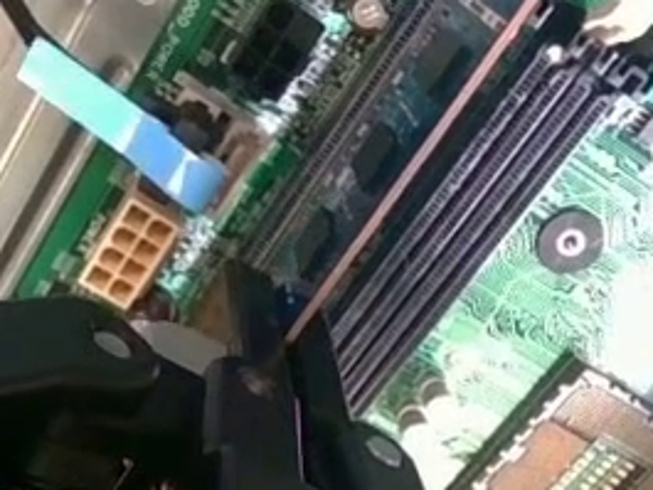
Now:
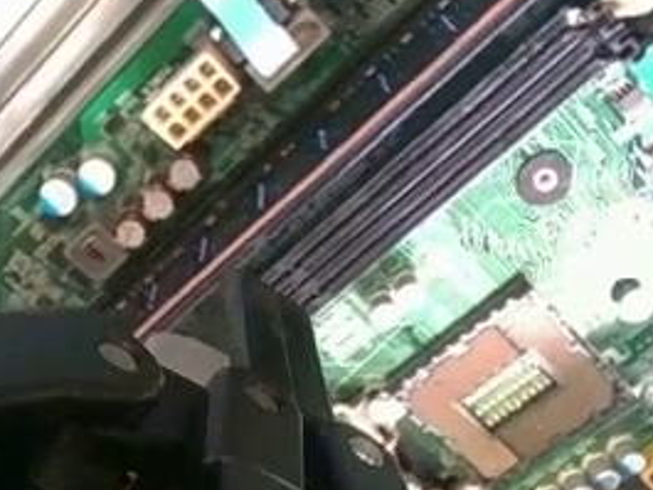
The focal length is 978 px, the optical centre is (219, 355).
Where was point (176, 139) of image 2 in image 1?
[122, 298]
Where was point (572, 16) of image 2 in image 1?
[555, 54]
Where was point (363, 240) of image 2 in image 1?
[372, 356]
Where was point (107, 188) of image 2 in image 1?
hidden
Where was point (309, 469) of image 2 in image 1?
on the gripper
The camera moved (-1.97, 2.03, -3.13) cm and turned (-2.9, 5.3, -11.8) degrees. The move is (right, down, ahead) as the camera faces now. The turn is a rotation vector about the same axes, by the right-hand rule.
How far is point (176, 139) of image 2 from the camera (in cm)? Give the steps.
Same point in image 1: (122, 298)
Lens distortion: small
Corrected for the turn = (122, 298) rotated by (2.9, -5.3, 11.8) degrees = (49, 219)
Parallax in x = 49 - 176 = -127 px
Pixels from centre = 49 - 219 = -170 px
Depth = (focal length * move right - pixels from centre * move ahead) / parallax = (978 * (-1.97) - (-170) * (-3.13)) / (-127) = (-1926.66 - 532.1) / (-127) = -2458.76 / (-127) = 19.4 cm
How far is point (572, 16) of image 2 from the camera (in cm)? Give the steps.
Same point in image 1: (555, 54)
Lens distortion: small
Corrected for the turn = (555, 54) rotated by (2.9, -5.3, 11.8) degrees = (519, 74)
Parallax in y = 74 - 16 = 58 px
Pixels from centre = 74 - 355 = -281 px
Depth = (focal length * move down - pixels from centre * move ahead) / parallax = (978 * 2.03 - (-281) * (-3.13)) / 58 = (1985.34 - 879.53) / 58 = 1105.81 / 58 = 19.1 cm
